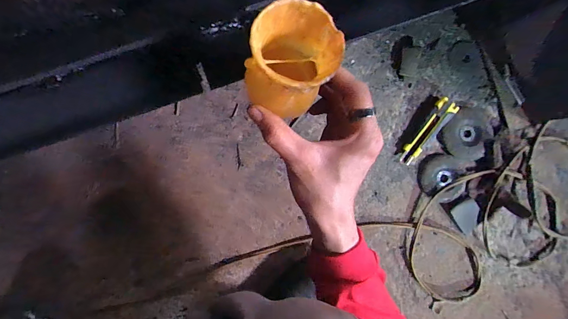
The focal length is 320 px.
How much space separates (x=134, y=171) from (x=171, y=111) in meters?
0.115

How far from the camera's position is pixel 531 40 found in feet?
1.725

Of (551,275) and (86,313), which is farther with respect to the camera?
(551,275)

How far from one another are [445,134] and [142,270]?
576 mm

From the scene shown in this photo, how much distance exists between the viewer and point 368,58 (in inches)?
22.15

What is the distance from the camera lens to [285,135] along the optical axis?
0.781ft

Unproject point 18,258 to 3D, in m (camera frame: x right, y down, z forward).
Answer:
(-0.427, 0.159, 0.509)

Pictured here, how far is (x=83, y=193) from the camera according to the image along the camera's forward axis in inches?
20.29

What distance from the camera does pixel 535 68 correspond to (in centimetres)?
53.7

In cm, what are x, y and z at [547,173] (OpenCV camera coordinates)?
(48.0, 2.5, 57.7)

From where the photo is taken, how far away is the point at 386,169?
0.574 meters

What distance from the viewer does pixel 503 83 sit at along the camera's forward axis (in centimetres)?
57.1

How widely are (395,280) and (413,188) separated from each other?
171mm

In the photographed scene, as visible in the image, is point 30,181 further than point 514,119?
No

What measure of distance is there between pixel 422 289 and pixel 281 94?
1.705ft

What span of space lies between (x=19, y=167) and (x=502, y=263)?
839 millimetres

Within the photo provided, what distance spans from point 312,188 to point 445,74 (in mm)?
459

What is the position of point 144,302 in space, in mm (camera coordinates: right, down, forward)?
(-232, 237, 525)

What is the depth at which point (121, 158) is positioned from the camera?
20.54 inches

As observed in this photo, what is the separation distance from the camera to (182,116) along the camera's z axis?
1.738 feet

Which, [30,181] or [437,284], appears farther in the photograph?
[437,284]
